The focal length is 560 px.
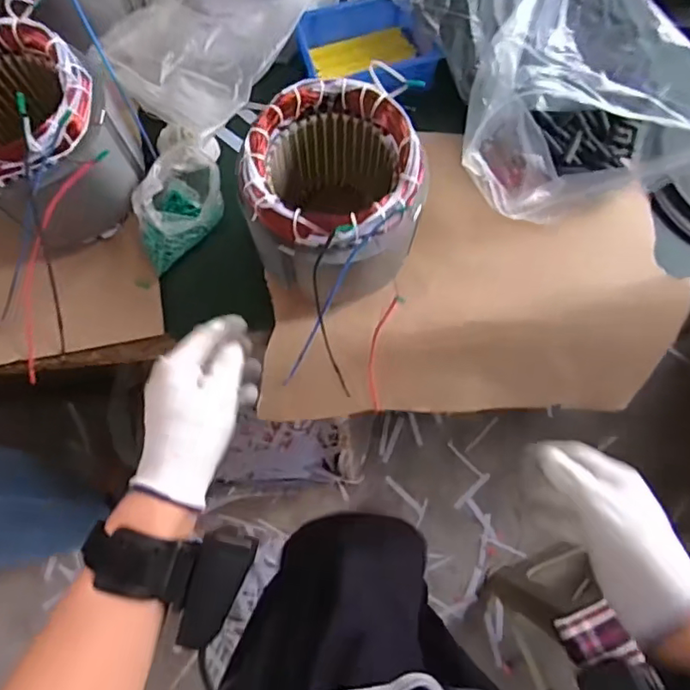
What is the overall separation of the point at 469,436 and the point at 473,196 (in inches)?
34.31

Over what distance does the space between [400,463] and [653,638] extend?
1.009 meters

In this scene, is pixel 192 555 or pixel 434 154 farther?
pixel 434 154

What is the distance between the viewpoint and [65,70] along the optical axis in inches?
17.56

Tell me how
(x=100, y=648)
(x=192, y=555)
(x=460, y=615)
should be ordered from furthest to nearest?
(x=460, y=615)
(x=192, y=555)
(x=100, y=648)

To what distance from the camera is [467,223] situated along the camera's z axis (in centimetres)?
56.5

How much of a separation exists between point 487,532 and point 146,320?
0.993m

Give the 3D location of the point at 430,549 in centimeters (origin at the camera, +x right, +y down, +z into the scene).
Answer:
(19.6, 47.0, 128.5)

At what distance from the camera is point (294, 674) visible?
467 millimetres

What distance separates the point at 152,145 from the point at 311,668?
52.8 centimetres

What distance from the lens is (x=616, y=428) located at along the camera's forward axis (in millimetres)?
1417

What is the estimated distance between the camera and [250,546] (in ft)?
1.149

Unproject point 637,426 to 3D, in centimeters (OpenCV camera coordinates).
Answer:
(72.6, 20.3, 138.7)

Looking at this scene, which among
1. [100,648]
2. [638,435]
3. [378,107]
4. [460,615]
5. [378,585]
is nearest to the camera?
[100,648]

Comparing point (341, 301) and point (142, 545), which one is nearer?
point (142, 545)

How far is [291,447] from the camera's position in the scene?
1.150 m

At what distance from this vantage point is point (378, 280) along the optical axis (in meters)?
0.555

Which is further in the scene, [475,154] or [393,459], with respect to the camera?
[393,459]

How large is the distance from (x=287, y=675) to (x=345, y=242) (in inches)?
14.27

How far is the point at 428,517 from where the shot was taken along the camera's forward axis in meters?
1.293

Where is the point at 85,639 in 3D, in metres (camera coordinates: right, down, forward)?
(-0.140, 0.159, 0.302)

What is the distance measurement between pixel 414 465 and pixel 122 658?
3.466ft

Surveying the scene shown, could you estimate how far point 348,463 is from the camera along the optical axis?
1.087m
